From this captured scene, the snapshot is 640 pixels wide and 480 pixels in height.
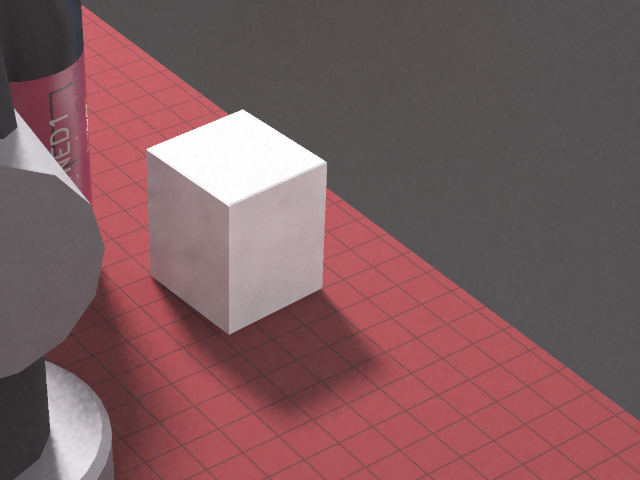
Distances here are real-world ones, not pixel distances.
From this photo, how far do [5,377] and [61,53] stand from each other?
0.610ft

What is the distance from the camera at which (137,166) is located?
97.1 centimetres

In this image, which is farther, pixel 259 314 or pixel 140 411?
pixel 259 314

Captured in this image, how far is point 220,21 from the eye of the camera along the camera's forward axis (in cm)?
312.7

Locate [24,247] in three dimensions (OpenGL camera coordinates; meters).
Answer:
(-0.109, -0.003, -0.626)

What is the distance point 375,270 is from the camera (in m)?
0.896

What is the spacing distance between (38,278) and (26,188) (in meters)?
0.041

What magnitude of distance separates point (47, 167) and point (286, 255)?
0.245 metres

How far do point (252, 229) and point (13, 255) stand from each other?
0.693 ft

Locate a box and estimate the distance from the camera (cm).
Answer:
(236, 219), 80.9 cm

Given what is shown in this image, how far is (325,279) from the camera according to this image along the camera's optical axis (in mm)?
888

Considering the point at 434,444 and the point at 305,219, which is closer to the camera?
the point at 434,444

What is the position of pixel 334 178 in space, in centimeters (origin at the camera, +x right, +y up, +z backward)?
(2.3, 9.8, -270.2)

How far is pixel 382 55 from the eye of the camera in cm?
304.0

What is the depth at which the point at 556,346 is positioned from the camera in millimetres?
2366

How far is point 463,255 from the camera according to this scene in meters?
2.539

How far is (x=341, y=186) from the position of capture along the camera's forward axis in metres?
2.683
